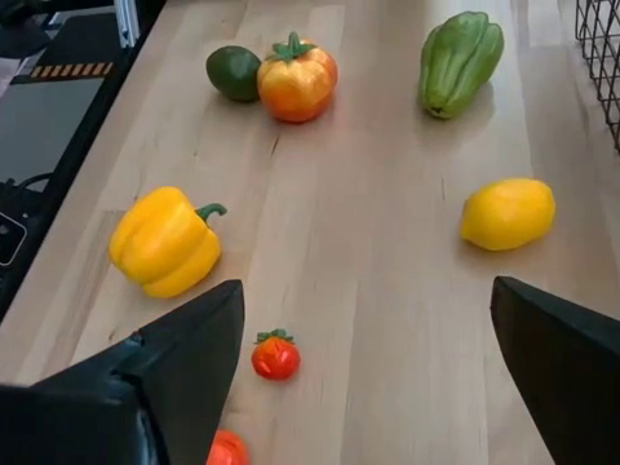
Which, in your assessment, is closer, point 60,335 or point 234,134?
point 60,335

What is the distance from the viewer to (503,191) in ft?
0.974

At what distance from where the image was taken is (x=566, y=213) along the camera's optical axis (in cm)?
32.8

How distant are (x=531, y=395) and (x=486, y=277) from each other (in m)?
0.246

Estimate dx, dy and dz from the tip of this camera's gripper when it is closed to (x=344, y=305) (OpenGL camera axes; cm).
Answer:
(1.3, -3.9, -22.2)

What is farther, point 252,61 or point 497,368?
point 252,61

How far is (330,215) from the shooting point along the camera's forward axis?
376 mm

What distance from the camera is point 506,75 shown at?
0.414m

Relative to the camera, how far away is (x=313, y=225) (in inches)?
14.72

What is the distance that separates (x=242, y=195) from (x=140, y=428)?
1.164 feet

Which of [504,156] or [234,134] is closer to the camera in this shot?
[504,156]

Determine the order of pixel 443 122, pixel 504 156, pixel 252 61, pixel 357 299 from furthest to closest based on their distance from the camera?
pixel 252 61 > pixel 443 122 > pixel 504 156 > pixel 357 299

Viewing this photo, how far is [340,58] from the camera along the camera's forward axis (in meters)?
0.479

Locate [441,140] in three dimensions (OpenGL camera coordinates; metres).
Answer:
(0.124, 0.087, -0.391)

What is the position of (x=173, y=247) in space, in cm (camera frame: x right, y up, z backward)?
(-10.1, -1.1, -31.6)

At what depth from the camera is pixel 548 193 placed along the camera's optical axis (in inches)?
11.78

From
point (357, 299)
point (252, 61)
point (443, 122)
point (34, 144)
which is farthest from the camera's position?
point (34, 144)

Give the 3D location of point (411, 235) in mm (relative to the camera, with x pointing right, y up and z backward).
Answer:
(85, -3, -349)

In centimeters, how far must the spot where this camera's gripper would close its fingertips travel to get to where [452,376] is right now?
21.5

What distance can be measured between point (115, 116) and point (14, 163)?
0.429ft

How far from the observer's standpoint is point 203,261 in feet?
1.120

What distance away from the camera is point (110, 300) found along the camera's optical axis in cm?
38.2

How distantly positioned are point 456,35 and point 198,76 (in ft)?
1.000

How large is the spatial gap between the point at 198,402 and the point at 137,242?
259 mm

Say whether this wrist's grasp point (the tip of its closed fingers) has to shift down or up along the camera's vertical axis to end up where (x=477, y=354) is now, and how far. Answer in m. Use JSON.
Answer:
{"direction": "down", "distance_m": 0.068}

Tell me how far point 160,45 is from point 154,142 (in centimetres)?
18.2

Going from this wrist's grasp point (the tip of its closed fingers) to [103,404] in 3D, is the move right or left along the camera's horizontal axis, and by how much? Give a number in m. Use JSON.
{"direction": "left", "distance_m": 0.040}
